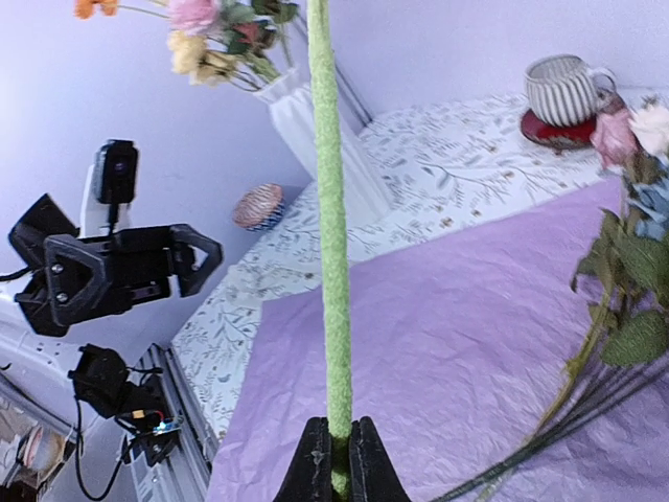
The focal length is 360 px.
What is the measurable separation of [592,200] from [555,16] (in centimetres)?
29.9

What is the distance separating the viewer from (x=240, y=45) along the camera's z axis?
1.107 ft

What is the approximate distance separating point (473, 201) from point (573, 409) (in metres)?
0.282

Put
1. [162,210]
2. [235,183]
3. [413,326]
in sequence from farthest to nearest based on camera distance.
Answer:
[235,183], [162,210], [413,326]

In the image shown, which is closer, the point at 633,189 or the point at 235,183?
the point at 633,189

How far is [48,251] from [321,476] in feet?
0.826

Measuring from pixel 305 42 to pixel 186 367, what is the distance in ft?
2.393

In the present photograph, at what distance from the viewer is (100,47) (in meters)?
0.501

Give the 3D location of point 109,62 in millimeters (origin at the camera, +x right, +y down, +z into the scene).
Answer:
(-434, -358, 520)

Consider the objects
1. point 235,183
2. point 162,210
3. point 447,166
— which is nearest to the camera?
point 447,166

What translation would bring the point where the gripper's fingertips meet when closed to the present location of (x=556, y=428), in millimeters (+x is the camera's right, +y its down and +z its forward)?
(151, 71, 98)

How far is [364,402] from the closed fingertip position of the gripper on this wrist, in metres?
0.234

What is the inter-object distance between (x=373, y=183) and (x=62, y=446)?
865 mm

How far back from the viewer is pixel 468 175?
0.457 metres

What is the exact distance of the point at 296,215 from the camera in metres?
0.680

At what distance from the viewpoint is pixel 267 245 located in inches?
26.18

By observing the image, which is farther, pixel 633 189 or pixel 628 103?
pixel 628 103

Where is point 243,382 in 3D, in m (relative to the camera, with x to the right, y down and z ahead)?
(-0.119, 0.170, 0.425)

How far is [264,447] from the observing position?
32.9 centimetres

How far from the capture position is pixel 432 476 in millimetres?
224

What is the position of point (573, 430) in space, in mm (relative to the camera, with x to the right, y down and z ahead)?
(162, 123, 184)

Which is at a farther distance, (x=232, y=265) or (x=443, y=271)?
(x=232, y=265)

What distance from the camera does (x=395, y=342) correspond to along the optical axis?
0.338 m

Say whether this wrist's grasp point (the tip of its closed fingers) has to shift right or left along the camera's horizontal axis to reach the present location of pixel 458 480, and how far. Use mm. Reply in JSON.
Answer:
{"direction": "right", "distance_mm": 87}

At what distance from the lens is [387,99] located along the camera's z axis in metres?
0.776

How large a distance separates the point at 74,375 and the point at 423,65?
79.4 centimetres

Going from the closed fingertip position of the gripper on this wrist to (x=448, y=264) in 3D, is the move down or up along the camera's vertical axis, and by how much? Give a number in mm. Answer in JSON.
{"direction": "up", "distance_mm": 37}
